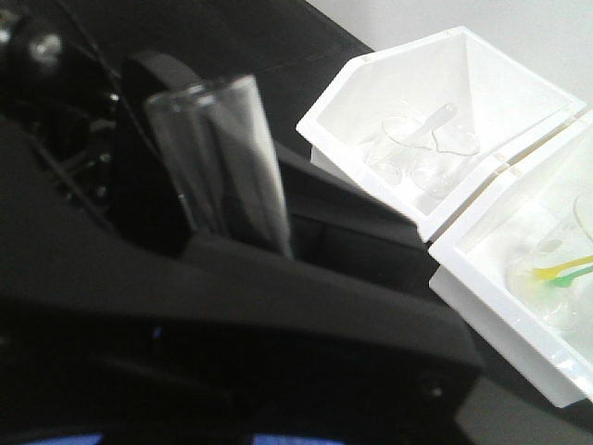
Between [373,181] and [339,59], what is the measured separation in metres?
0.325

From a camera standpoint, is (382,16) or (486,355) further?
(382,16)

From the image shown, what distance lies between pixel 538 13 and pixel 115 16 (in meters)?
0.494

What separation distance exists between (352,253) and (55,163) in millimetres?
70

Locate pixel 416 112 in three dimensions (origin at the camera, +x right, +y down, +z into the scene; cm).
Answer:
(13.5, -10.9, 52.2)

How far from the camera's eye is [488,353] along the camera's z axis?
37.5 centimetres

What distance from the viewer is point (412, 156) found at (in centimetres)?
45.4

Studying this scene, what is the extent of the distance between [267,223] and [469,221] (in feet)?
0.939

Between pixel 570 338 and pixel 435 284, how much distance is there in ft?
0.362

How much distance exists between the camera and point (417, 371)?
63 millimetres

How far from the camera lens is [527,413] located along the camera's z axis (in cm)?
7.0

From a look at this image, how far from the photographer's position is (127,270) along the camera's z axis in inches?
2.23

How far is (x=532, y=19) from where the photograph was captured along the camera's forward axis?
50.8 centimetres

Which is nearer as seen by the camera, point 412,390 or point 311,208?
point 412,390

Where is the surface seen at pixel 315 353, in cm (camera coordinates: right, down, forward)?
(0.2, 1.9, 6.0)

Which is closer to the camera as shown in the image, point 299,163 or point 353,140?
point 299,163

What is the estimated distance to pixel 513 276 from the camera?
0.412 m

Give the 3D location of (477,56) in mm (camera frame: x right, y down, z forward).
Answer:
(198, -168, 507)

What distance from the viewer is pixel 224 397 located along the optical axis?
0.064 metres

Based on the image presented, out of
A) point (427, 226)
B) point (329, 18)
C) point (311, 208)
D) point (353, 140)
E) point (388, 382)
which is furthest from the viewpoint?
point (329, 18)

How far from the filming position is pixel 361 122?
1.494ft

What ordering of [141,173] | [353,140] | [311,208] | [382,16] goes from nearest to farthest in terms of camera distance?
[311,208]
[141,173]
[353,140]
[382,16]

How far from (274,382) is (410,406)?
2.0cm
